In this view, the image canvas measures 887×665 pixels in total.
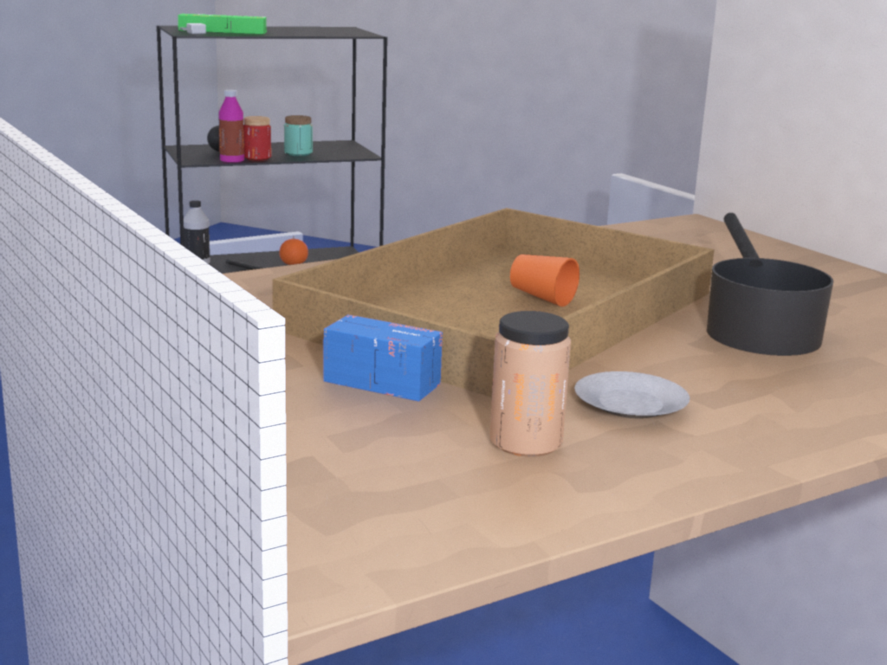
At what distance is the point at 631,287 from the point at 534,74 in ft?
11.633

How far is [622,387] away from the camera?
1465mm

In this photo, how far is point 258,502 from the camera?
87.7 cm

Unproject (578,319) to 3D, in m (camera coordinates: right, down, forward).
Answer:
(0.178, -0.017, 1.520)

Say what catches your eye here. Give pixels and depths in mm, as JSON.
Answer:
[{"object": "jar", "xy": [530, 383], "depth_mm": 1240}, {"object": "cup", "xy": [547, 277], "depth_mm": 1746}]

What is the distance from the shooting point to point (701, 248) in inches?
73.19

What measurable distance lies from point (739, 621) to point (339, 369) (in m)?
1.417

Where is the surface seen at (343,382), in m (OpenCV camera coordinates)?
(-0.126, 0.063, 1.447)

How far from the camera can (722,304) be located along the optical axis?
1637 mm

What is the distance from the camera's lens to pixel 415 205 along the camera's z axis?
5.444m

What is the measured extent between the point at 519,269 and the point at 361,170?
150.38 inches

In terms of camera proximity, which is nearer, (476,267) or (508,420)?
(508,420)

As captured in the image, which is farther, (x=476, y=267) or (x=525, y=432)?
(x=476, y=267)

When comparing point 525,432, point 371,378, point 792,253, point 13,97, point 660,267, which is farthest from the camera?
point 13,97

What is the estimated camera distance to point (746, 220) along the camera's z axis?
90.47 inches

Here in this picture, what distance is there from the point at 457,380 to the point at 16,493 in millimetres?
778

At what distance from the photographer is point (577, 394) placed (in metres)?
1.409

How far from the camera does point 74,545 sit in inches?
58.18
